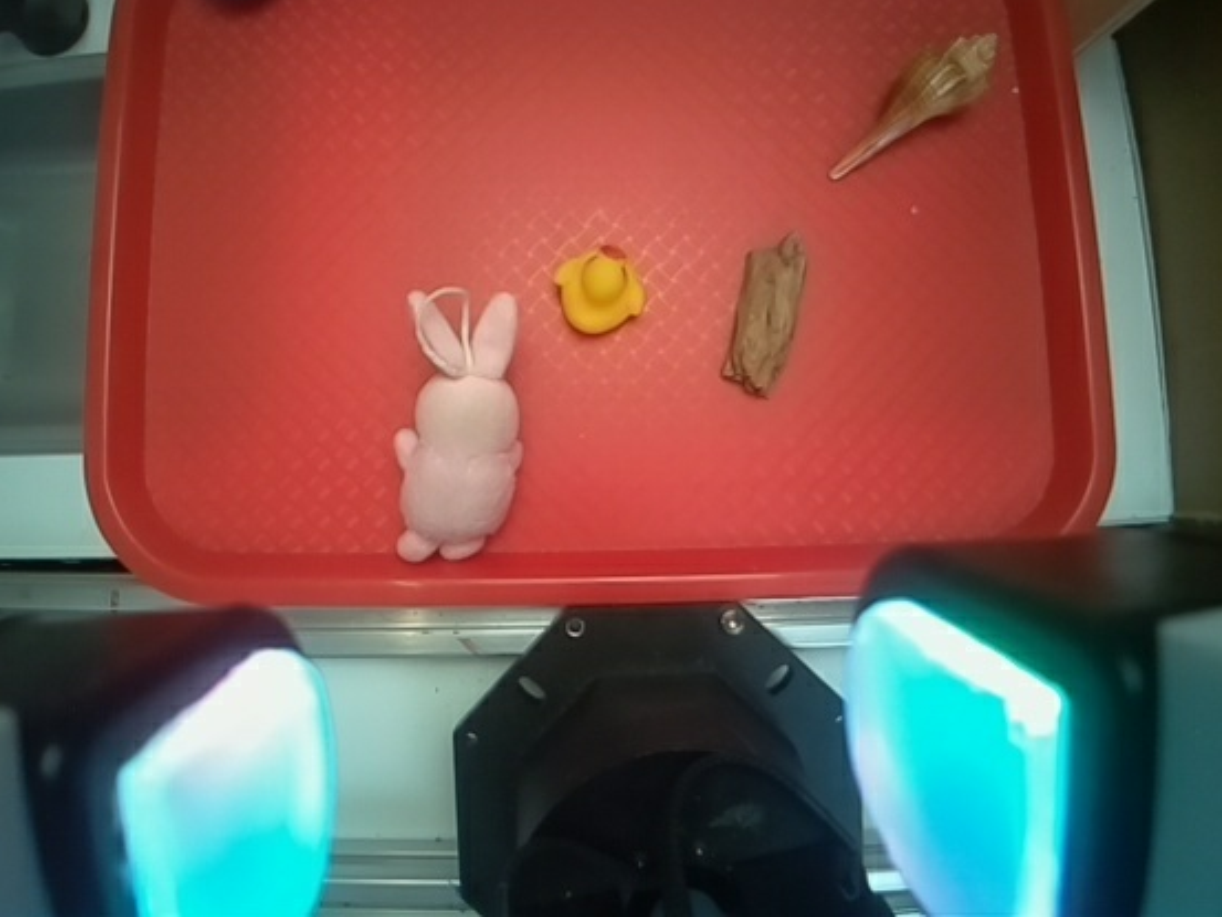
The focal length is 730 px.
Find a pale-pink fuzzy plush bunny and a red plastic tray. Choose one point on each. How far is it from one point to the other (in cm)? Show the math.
Pale-pink fuzzy plush bunny: at (458, 436), depth: about 25.1 cm
Red plastic tray: at (896, 498), depth: about 28.8 cm
Difference in the image plane: about 16.9 cm
Depth difference = 28.8 - 25.1 = 3.7 cm
Straight-line distance = sqrt(difference in the image plane^2 + depth difference^2) = sqrt(16.9^2 + 3.7^2) = 17.3 cm
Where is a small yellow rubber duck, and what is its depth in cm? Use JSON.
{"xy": [602, 288], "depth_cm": 27.6}
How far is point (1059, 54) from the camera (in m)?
0.294
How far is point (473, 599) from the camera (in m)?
0.270
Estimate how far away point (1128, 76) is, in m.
0.311
